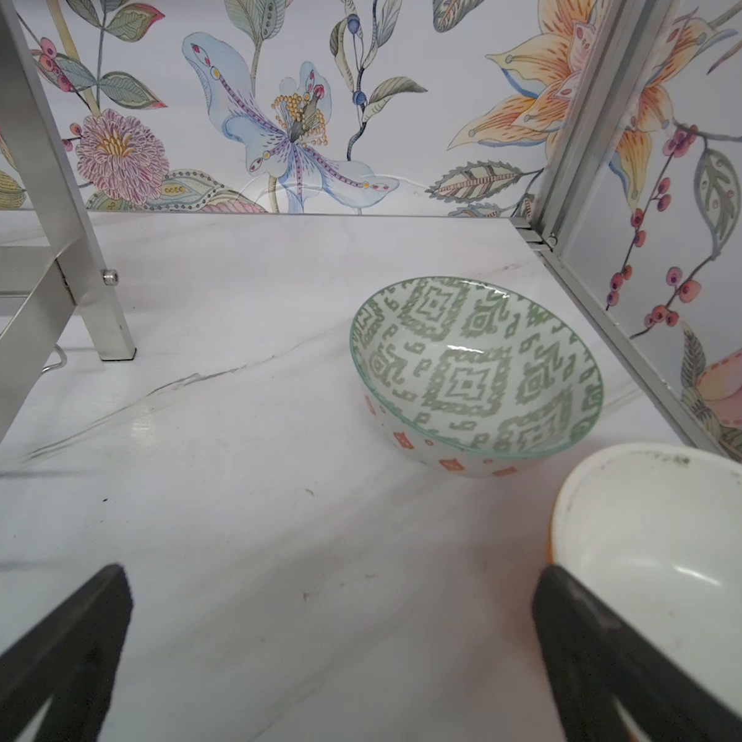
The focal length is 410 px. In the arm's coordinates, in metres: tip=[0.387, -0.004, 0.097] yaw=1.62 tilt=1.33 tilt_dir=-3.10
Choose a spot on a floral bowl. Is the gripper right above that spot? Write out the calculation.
Floral bowl: pixel (481, 379)
Spot straight below the gripper: (320, 700)
Error right in the picture ≈ 0.093 m
Error up in the picture ≈ 0.143 m
Picture right, in the arm's axes = (cos(yaw), sin(yaw)) = (cos(1.62), sin(1.62)) = (-0.049, 0.999)
Picture up, in the arm's axes = (-sin(yaw), cos(yaw)) = (-0.999, -0.049)
Move = error right × picture right + error up × picture up = 0.093 × (-0.049, 0.999) + 0.143 × (-0.999, -0.049) = (-0.147, 0.086) m
Target = tip + move = (0.387, -0.004) + (-0.147, 0.086) = (0.240, 0.082) m
Length of the move = √((-0.147)² + 0.086²) = 0.170 m
Lined up (within 0.02 m)? 0.170 ≥ 0.02, so no
